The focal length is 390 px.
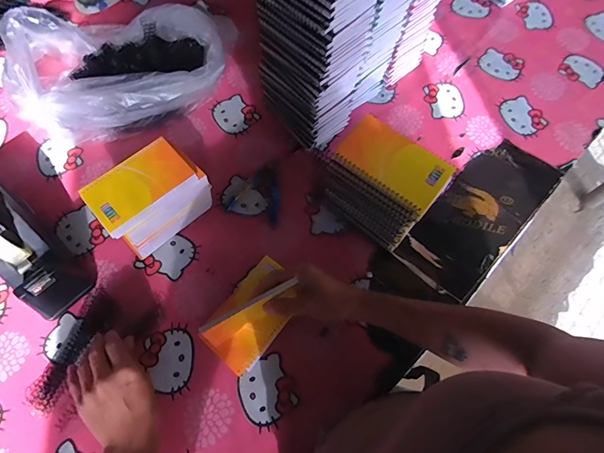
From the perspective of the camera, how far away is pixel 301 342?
0.538m

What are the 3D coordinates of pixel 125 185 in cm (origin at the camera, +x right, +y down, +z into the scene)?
(-23.1, -5.3, 50.6)

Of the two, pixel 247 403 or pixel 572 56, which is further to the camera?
pixel 572 56

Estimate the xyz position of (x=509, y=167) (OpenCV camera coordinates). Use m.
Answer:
(0.358, -0.103, 0.678)

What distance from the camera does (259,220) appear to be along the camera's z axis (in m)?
0.617

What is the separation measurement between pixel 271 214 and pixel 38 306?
1.105 feet

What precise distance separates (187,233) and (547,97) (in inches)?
28.24

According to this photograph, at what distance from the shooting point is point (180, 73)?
2.058 feet

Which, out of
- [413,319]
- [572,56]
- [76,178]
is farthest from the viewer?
[572,56]

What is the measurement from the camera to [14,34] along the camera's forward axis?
24.55 inches

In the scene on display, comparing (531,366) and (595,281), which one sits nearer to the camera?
(531,366)

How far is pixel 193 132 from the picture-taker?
0.686 metres

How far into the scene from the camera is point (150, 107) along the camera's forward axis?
2.020 ft

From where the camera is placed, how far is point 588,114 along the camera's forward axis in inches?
29.06

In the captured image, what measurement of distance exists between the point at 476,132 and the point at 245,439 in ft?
2.031

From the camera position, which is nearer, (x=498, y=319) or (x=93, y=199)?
(x=498, y=319)

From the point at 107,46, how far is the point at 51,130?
194 millimetres

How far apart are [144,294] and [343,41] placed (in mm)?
442

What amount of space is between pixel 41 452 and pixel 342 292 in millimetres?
422

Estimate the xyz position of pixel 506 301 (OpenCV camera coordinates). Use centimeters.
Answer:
(78.5, 28.6, 151.2)

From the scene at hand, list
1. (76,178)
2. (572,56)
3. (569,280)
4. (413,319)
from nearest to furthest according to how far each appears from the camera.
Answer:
(413,319)
(76,178)
(572,56)
(569,280)

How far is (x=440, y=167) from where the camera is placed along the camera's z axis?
48.2 cm

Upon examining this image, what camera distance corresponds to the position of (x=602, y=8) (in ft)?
2.859
